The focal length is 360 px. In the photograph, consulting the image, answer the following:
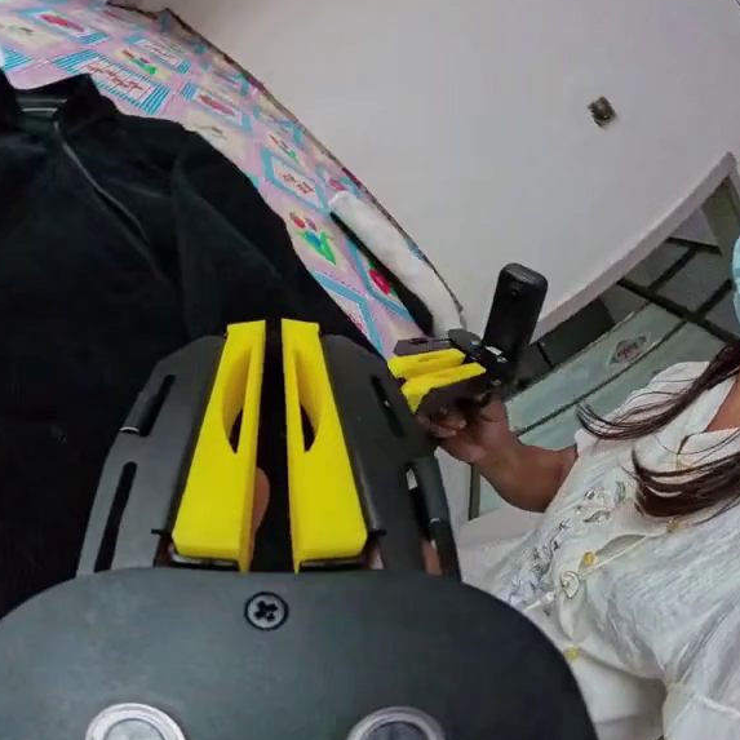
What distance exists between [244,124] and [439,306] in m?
0.771

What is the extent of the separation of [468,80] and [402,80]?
263mm

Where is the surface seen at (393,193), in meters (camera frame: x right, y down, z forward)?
(0.118, -0.701, 1.366)

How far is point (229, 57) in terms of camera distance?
1165 millimetres

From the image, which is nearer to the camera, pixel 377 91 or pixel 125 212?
pixel 125 212

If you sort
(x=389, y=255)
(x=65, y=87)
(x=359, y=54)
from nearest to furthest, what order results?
(x=65, y=87), (x=389, y=255), (x=359, y=54)

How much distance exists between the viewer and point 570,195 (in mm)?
1253

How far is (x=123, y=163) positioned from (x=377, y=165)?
3.866 ft

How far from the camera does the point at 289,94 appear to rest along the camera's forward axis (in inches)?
48.60

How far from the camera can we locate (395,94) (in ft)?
3.914

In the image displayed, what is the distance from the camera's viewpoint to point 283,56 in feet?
3.794

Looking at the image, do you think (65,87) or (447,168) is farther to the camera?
(447,168)

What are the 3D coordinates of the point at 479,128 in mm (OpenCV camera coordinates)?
(473, -900, 1203)

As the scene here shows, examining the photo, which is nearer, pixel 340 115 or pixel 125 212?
pixel 125 212

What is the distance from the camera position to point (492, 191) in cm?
130.5

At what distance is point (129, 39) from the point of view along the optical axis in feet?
2.134

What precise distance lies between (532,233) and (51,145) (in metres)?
1.528

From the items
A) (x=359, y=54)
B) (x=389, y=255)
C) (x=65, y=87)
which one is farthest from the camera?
(x=359, y=54)

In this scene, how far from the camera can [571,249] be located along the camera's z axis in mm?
1351

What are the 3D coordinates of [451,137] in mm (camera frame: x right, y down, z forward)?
(361, -880, 1239)

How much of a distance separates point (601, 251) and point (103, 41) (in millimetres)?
1881

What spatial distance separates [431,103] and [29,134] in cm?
138.9

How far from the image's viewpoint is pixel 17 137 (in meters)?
0.220
